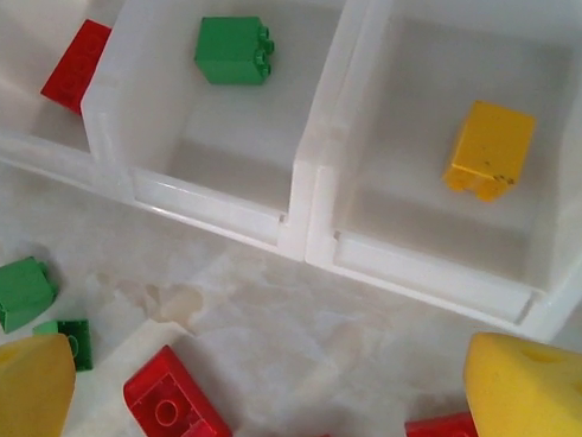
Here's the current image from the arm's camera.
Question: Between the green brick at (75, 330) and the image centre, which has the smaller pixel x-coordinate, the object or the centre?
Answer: the object

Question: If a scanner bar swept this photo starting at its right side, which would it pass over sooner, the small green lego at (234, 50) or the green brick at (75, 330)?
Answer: the small green lego

